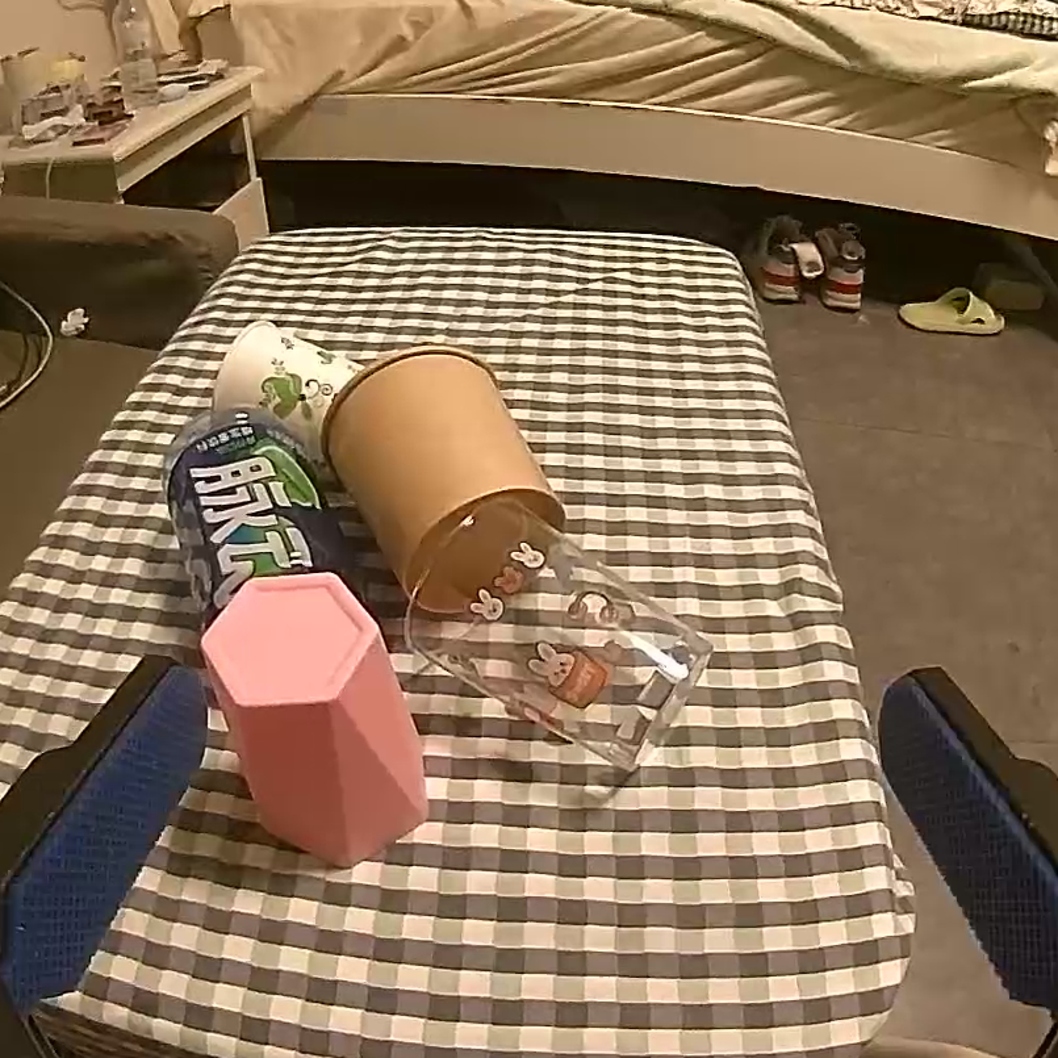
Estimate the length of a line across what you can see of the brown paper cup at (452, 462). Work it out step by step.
Actual size: about 7.2 cm
Edge pixels: (363, 515), (516, 425)
Size in pixels = sqrt((516 - 363)^2 + (515 - 425)^2) = 178 px
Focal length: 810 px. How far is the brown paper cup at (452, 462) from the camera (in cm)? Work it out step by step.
Distance = focal length * actual size / size in pixels = 810 * 7.2 / 178 = 32.8 cm
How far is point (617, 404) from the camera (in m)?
0.458
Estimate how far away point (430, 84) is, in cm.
142.2
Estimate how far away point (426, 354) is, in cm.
34.9
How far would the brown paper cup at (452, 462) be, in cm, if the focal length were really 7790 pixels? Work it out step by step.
Distance = focal length * actual size / size in pixels = 7790 * 7.2 / 178 = 315.1 cm
